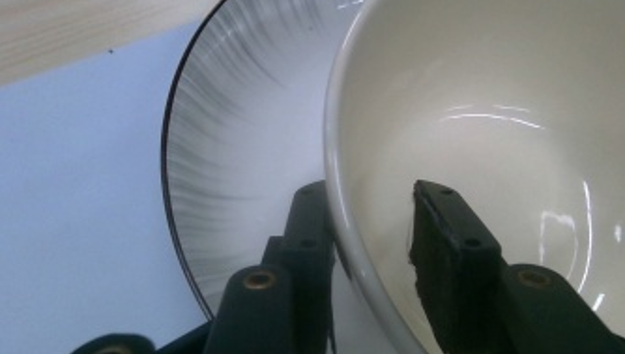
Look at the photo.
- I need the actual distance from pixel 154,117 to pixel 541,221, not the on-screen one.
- about 138 mm
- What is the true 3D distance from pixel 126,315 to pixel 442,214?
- about 98 mm
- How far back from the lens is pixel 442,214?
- about 80 mm
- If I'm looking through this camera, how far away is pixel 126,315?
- about 122 mm
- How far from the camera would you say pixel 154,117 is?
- about 148 mm
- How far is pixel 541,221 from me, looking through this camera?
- about 129 mm
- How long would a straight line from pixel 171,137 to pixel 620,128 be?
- about 143 mm
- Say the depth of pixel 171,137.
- about 113 mm
